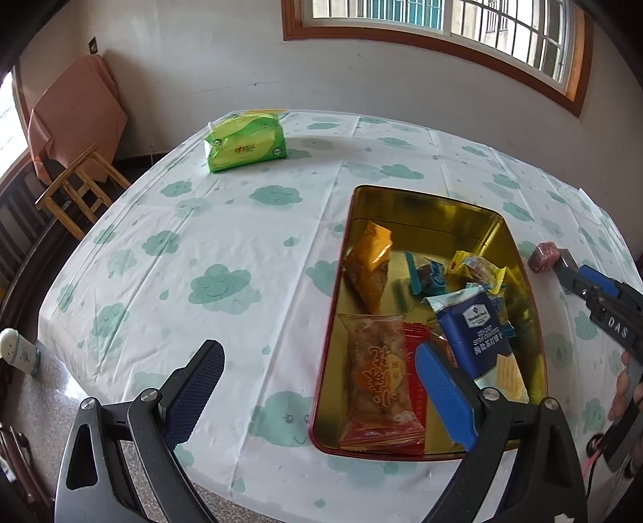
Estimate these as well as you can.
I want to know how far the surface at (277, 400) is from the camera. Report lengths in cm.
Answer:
~16.9 centimetres
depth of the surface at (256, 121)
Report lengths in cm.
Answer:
~33.4 centimetres
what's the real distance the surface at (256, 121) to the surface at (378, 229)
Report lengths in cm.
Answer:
~29.0 centimetres
